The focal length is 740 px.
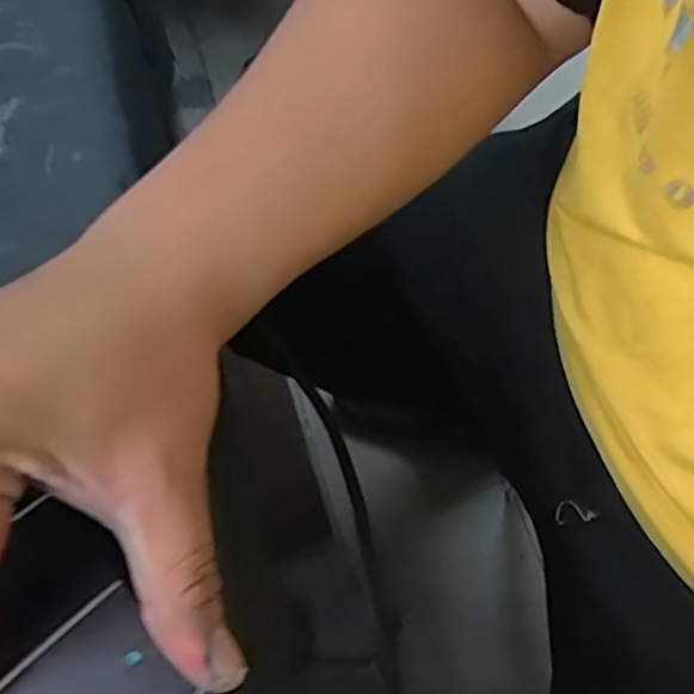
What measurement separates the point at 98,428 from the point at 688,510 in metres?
0.243

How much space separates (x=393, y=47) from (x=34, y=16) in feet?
0.689

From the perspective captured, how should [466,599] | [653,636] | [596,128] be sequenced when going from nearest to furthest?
[596,128] < [653,636] < [466,599]

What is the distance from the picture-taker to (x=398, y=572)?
0.940 meters

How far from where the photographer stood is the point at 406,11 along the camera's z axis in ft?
0.989

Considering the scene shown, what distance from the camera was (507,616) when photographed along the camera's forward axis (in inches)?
35.84

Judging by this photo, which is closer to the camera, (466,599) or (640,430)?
(640,430)

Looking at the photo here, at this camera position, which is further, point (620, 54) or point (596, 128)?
point (596, 128)

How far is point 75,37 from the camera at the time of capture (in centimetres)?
39.4

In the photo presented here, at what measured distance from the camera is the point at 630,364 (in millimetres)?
327

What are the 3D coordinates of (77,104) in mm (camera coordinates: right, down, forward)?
(-128, -118, 370)

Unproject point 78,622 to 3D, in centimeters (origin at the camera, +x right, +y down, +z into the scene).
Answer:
(-7.9, 8.3, 23.7)

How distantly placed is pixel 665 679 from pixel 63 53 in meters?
0.460

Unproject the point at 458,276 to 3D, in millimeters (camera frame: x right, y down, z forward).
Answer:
(69, -43, 441)

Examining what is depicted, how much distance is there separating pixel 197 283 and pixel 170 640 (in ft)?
0.358

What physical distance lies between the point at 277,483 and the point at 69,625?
737 mm

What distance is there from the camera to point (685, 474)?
0.306m

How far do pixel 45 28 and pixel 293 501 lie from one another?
690mm

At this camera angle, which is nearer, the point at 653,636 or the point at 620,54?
the point at 620,54

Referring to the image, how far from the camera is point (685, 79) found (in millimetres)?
234

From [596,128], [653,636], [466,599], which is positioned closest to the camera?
[596,128]

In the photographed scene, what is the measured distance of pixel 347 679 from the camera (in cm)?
90.5

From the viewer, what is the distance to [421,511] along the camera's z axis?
0.968 meters
